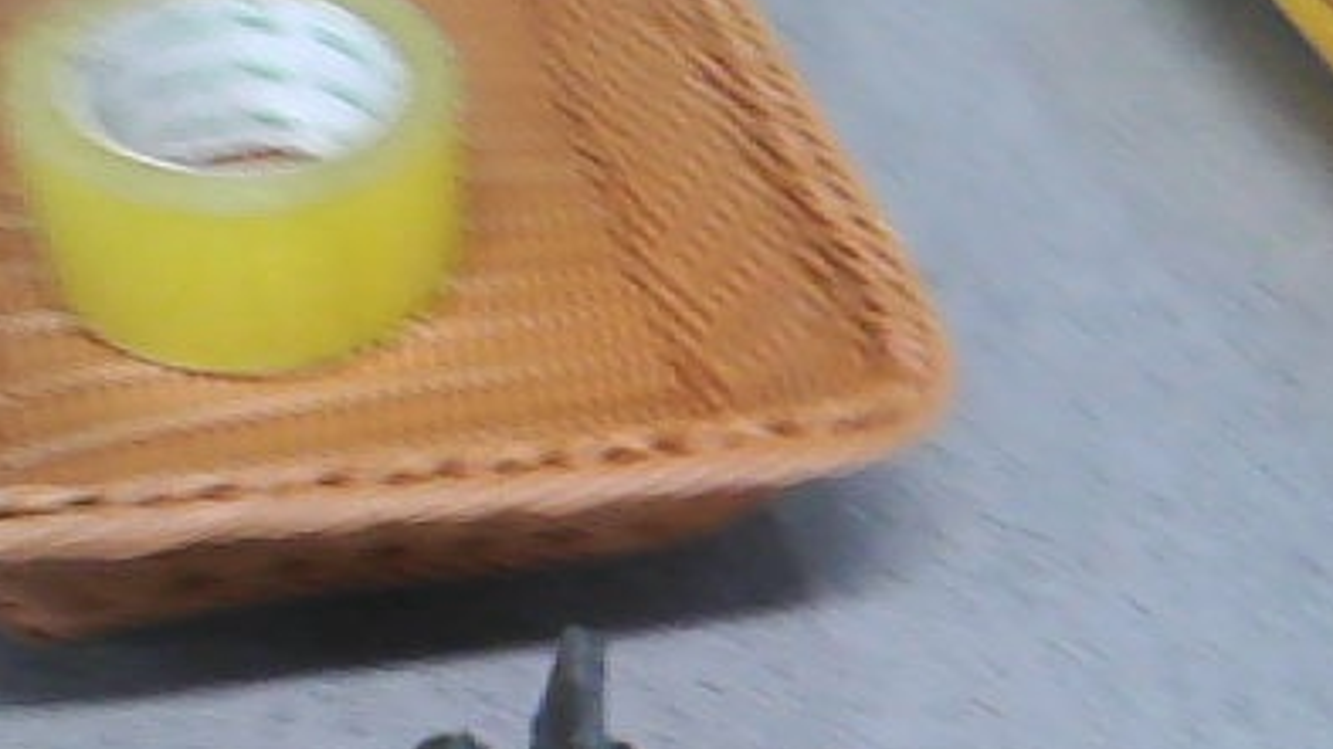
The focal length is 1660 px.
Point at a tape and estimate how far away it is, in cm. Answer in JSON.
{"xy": [235, 123], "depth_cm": 46.2}
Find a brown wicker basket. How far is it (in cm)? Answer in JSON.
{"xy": [686, 327], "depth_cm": 42.7}
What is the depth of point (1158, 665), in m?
0.381
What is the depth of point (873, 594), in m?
0.391
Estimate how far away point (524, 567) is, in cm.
38.3
